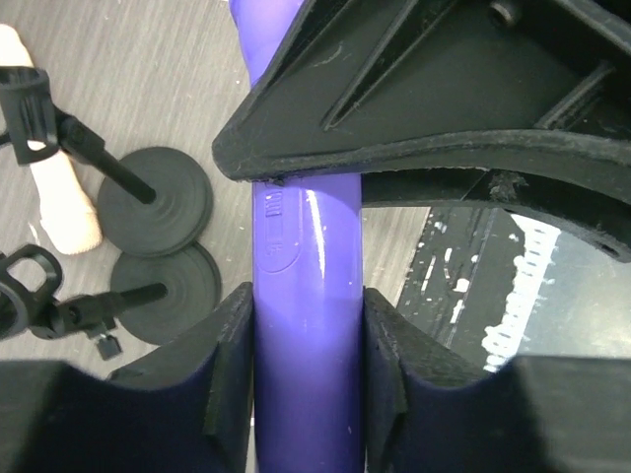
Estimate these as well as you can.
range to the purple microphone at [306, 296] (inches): 4
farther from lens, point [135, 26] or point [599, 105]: point [135, 26]
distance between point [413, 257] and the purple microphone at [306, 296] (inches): 13
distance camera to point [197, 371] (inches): 3
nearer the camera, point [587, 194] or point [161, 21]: point [587, 194]
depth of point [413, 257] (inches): 17
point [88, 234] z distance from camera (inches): 16
